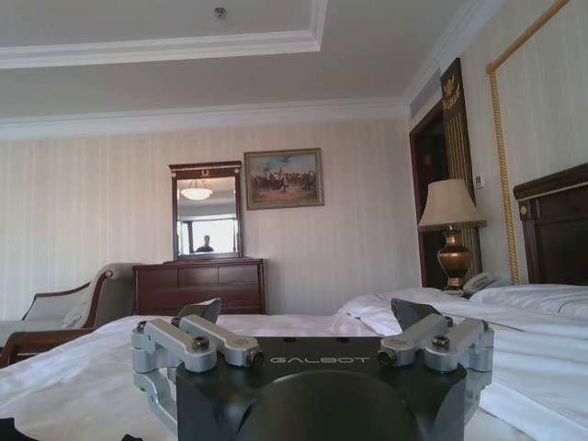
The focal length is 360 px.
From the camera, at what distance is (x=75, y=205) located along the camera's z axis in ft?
11.868

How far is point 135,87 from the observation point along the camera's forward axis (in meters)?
3.187

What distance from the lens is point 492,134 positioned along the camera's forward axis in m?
2.229

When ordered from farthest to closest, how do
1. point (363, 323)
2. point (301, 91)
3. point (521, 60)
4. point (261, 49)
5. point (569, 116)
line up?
point (301, 91) > point (261, 49) > point (521, 60) > point (569, 116) > point (363, 323)

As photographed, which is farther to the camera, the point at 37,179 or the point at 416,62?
the point at 37,179

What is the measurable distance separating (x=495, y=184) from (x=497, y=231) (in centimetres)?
29.3

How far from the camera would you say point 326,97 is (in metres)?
3.641

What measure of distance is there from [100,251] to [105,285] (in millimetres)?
817

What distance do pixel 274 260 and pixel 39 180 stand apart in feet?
8.307

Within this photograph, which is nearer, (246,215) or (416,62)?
(416,62)

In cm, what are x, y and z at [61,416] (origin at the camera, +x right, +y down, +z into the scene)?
(-39.0, 33.0, 60.6)

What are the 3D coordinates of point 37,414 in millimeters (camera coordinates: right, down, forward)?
(-434, 330, 612)

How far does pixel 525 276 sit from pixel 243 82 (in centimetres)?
265.2

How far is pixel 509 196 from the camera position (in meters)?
2.092

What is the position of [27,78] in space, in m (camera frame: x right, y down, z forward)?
(-2.149, -1.176, 2.914)

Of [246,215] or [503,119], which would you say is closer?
[503,119]

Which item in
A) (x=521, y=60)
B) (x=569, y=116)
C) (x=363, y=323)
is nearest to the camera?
(x=363, y=323)

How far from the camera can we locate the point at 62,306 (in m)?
3.405

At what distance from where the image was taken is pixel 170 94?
11.039ft

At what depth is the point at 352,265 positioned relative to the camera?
11.784ft

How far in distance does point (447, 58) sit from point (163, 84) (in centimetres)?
237.8

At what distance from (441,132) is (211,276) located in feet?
8.000

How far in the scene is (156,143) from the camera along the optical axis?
12.141ft
